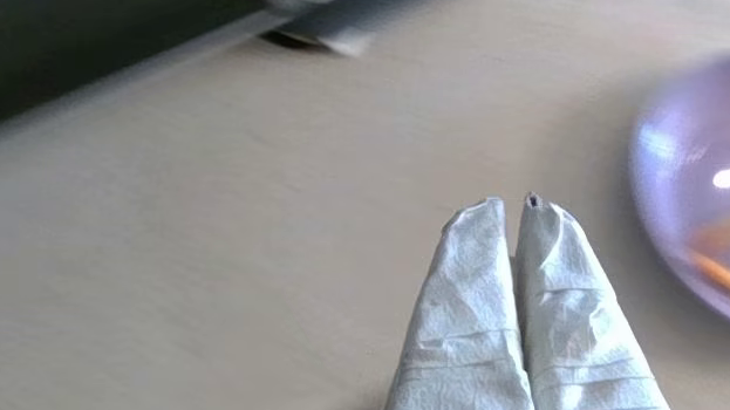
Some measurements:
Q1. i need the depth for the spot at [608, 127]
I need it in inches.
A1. Around 18 in.

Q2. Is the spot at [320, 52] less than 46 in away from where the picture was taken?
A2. Yep.

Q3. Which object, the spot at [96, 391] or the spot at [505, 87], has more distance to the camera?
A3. That's the spot at [505, 87].

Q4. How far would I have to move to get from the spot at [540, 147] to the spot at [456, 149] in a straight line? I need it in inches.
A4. The distance is about 2 in.

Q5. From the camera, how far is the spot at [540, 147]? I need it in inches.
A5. The depth is 18 in.

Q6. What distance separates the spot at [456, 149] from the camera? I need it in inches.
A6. 18 in from the camera.

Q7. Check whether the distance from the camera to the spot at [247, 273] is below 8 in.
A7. Nope.

